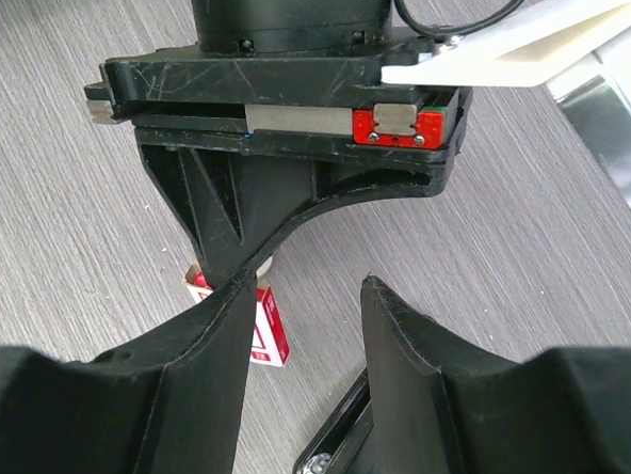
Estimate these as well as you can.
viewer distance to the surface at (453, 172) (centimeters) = 36.3
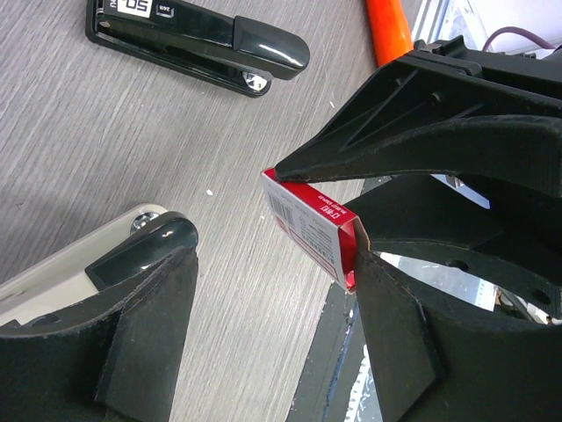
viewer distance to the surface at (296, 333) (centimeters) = 36.8
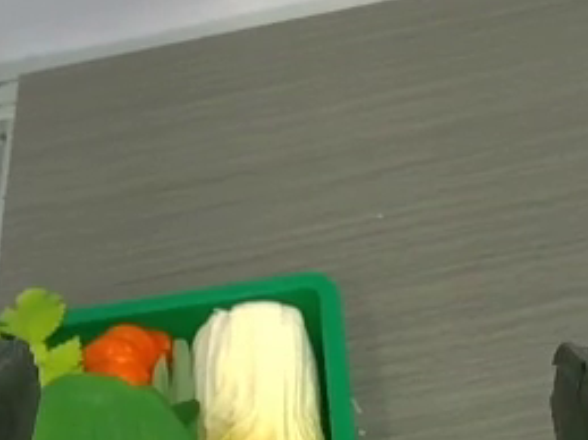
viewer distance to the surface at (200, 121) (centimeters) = 70.4
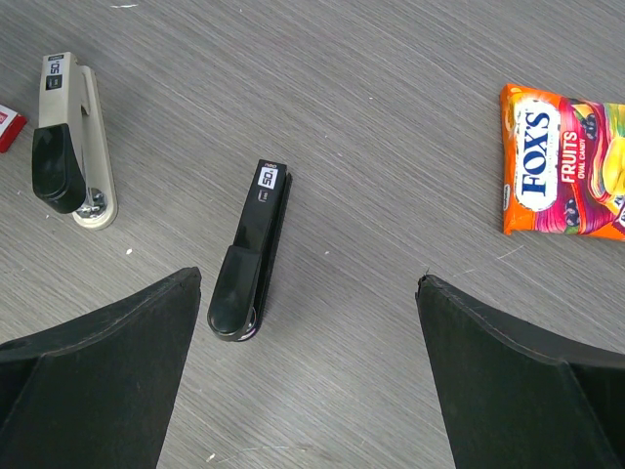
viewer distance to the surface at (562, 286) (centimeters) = 34.0
